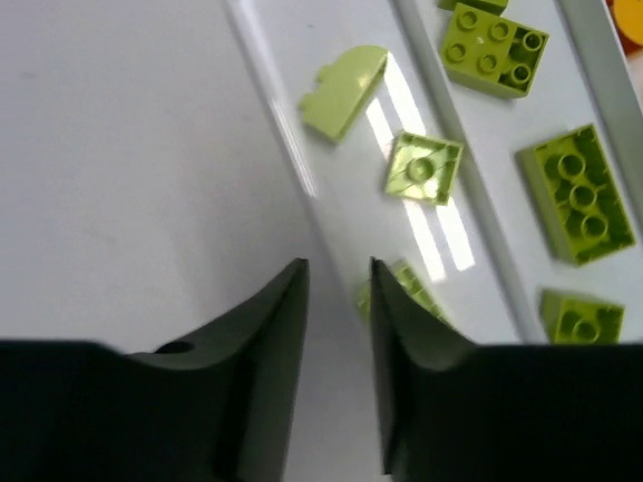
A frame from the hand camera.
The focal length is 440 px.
* **L/R of the white tray at (266, 78) w.r.t. gripper:** left
* **tool tip to the white tray at (266, 78) along axis:** 4.9 inches
